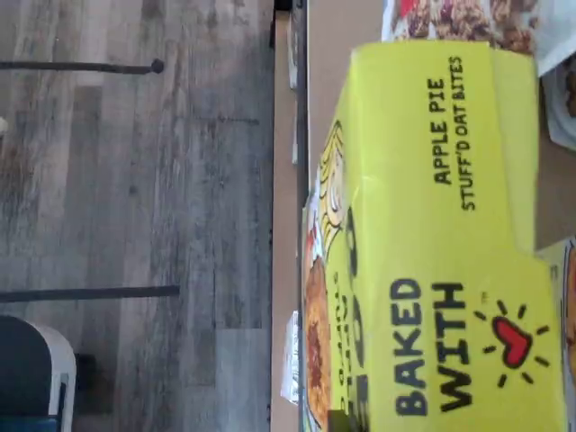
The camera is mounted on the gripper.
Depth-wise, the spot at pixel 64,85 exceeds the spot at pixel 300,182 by 76 centimetres.
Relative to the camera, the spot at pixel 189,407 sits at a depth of 96 centimetres.
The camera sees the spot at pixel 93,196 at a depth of 105 centimetres.
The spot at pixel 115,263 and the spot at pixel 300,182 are 75 centimetres apart.
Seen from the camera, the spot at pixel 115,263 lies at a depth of 102 centimetres.
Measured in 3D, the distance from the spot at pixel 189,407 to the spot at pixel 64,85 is 69 centimetres.
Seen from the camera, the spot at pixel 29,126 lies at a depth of 109 centimetres.
